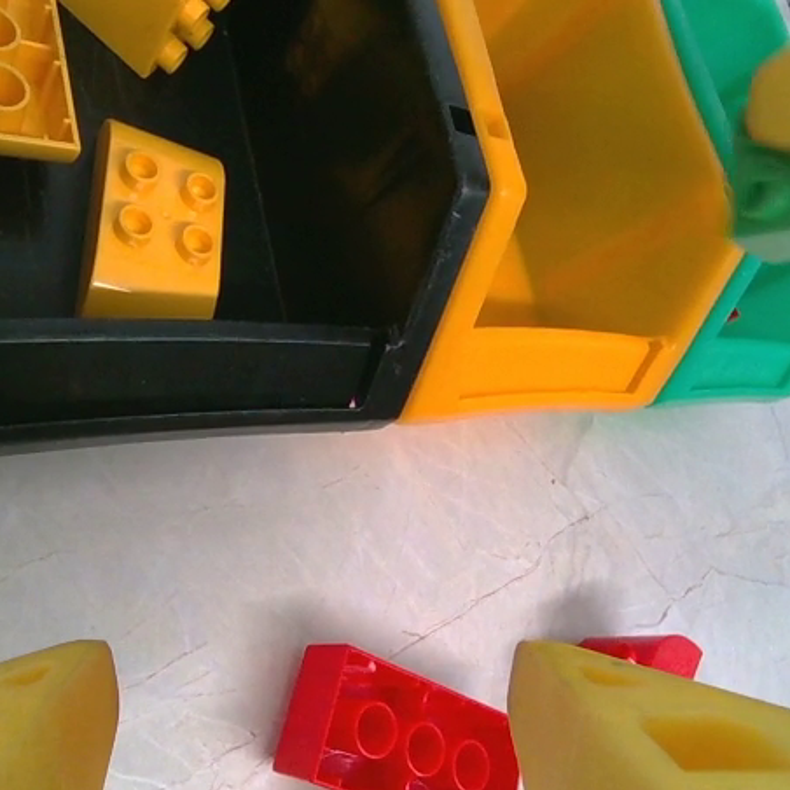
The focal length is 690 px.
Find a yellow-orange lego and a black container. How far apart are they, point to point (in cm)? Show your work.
Yellow-orange lego: pixel (156, 219), depth ≈ 17.2 cm
Black container: pixel (327, 103), depth ≈ 18.7 cm
Difference across the image ≈ 5.7 cm
Depth difference = 18.7 - 17.2 = 1.5 cm
Straight-line distance = √(difference across the image² + depth difference²) = √(5.7² + 1.5²) = 5.9 cm
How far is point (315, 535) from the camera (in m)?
0.197
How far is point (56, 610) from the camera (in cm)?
15.5
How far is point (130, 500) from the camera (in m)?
0.171
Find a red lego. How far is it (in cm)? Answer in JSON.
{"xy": [374, 733], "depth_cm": 16.7}
